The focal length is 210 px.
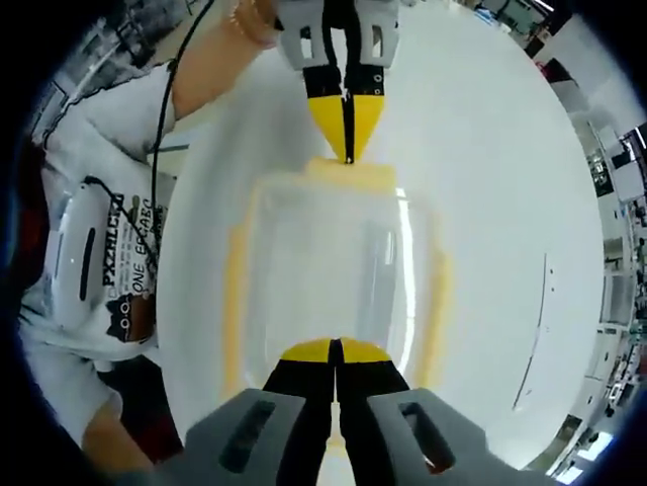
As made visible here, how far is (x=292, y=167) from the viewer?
0.22 meters

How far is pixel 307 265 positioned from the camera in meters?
0.21

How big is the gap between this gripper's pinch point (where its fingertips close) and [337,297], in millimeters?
78

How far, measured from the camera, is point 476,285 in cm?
21.8

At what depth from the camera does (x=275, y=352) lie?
0.19 meters

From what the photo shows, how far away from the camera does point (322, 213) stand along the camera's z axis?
8.43 inches

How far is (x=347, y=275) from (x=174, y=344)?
0.23m

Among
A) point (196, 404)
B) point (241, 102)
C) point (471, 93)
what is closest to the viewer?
point (196, 404)

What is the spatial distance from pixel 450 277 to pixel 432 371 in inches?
4.42

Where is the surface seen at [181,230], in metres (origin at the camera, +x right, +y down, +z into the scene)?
(-0.175, -0.018, 0.201)

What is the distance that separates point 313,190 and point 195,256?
14.8 cm

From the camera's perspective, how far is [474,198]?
9.09 inches

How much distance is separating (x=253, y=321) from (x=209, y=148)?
0.692 ft

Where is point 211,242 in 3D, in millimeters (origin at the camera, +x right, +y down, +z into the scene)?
(-130, -4, 202)

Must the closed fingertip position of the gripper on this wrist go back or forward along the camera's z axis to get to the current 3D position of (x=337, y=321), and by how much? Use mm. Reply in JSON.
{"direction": "forward", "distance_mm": 74}

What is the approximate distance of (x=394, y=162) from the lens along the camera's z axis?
0.23 meters

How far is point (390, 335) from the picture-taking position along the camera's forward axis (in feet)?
0.67

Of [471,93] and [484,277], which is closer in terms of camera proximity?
[484,277]

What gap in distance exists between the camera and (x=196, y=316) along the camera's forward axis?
0.628ft

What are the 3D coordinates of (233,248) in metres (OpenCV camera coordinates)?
(-0.104, 0.002, 0.203)

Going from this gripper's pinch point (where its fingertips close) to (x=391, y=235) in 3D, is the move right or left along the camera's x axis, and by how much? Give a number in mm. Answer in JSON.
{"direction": "right", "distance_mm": 48}

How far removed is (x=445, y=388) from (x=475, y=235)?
19.8 cm

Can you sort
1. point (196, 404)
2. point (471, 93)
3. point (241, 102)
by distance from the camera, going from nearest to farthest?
point (196, 404), point (241, 102), point (471, 93)

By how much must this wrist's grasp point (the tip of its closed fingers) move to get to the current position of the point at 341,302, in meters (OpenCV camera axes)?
(-0.004, -0.001, 0.077)

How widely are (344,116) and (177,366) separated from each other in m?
0.31
